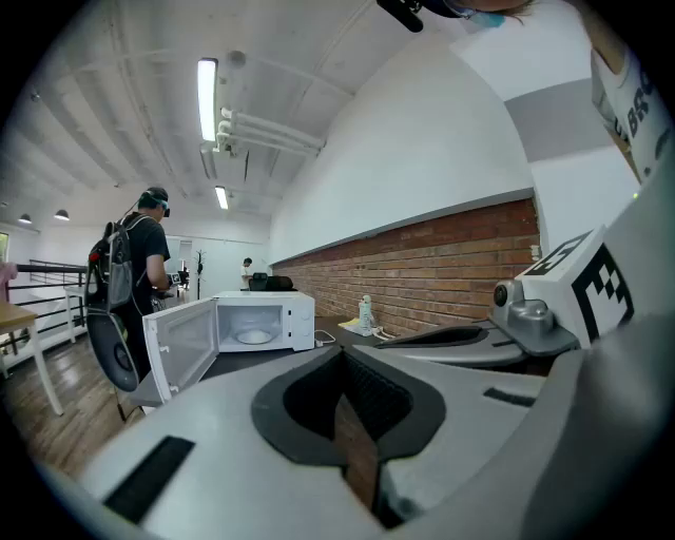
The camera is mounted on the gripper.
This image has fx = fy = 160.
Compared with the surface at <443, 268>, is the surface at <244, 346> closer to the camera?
yep

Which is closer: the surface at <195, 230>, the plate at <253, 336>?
plate at <253, 336>

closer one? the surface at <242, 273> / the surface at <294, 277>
surface at <294, 277>

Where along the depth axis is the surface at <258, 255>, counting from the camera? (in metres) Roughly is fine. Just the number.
4.5

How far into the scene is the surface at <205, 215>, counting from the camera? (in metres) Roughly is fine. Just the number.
3.8

